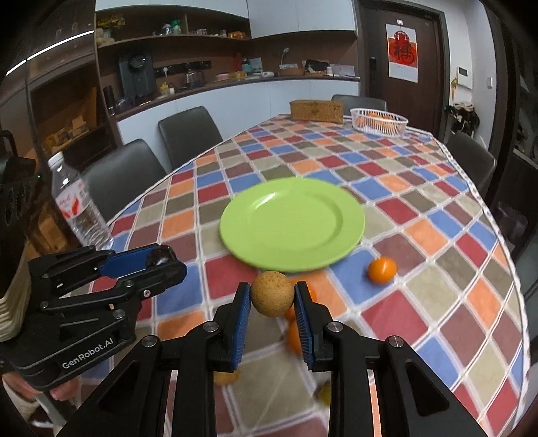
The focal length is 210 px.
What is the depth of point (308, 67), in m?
1.583
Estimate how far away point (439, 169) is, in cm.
45.2
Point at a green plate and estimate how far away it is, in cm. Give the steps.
Location: (290, 225)
Edge pixels: (220, 225), (364, 225)
Apparent size = 364 - 220 = 144 px
Real size ~ 21.3 cm
Distance = focal length * real size / apparent size = 210 * 21.3 / 144 = 31.1 cm
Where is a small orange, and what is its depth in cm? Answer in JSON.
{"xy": [382, 269], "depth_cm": 21.3}
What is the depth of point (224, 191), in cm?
42.6
